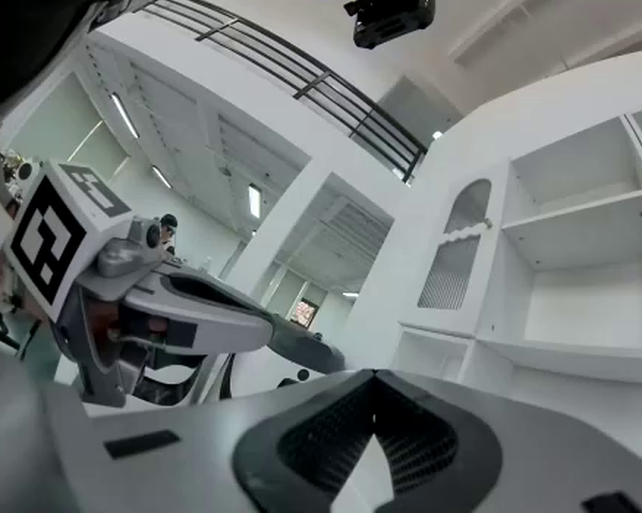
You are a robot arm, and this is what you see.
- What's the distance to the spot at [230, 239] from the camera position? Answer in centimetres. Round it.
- 616 centimetres
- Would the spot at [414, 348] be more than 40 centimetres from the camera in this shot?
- yes
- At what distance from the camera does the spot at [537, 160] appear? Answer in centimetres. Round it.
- 47 centimetres
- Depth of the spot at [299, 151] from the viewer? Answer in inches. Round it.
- 77 inches
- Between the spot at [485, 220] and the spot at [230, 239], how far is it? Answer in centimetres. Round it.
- 639 centimetres
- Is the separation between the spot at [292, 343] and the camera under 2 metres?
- yes
